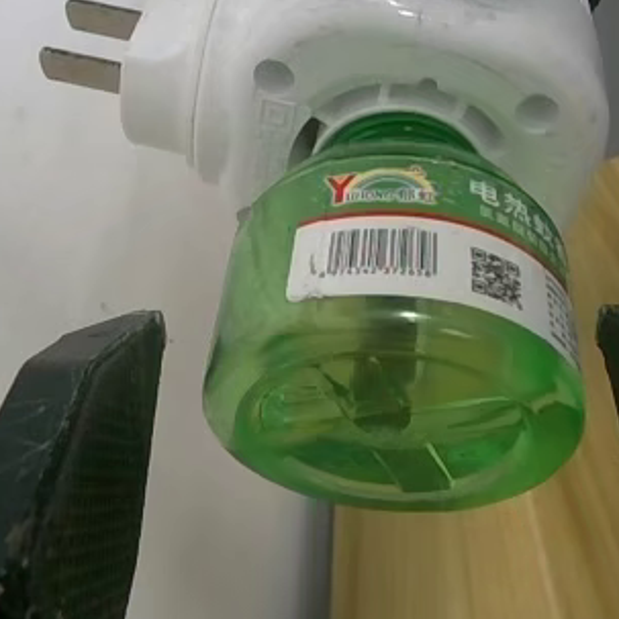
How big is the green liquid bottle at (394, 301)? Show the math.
Real span: about 5.3 cm
Edge pixels: (394, 115), (394, 507)
Apparent span = 507 - 115 = 392 px
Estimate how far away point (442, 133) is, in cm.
11.0
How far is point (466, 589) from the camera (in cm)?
35.8
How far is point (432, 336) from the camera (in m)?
0.08
